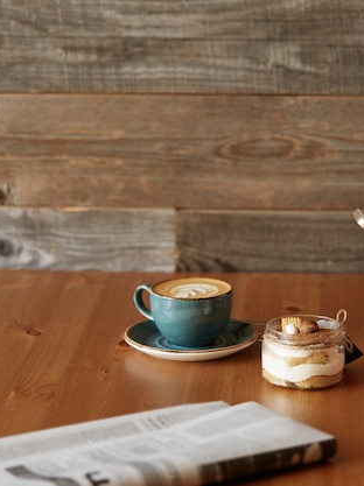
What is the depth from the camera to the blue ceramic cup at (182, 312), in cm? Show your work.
Edge pixels: (133, 302), (232, 302)
Physical size across the view ≈ 13.7 cm
Apparent size = 232 - 133 = 99 px
Focal length ≈ 980 px
Distance = focal length × physical size / apparent size = 980 × 13.7 / 99 = 135.6 cm
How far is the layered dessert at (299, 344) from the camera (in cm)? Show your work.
Edge pixels: (261, 348), (346, 348)
Physical size across the view ≈ 10.9 cm
Apparent size = 346 - 261 = 85 px
Distance = focal length × physical size / apparent size = 980 × 10.9 / 85 = 125.7 cm
